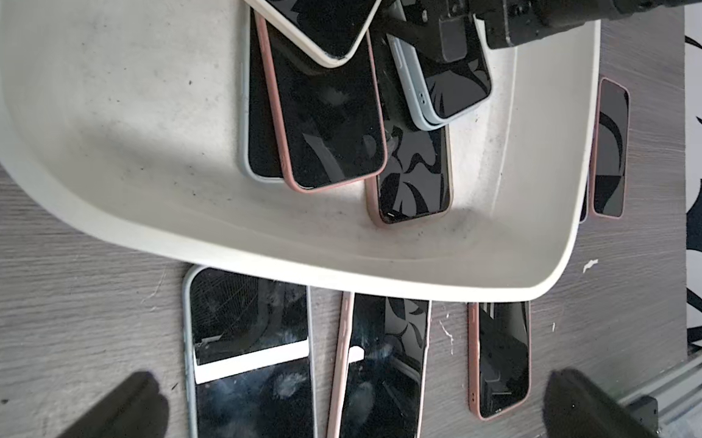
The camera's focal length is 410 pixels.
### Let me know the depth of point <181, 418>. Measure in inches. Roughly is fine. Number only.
9

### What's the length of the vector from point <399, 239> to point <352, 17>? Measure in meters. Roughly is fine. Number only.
0.15

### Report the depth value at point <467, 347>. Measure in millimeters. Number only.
363

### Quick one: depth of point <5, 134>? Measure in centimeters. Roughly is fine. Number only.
12

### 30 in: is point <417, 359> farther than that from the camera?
No

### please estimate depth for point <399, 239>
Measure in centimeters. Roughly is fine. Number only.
30

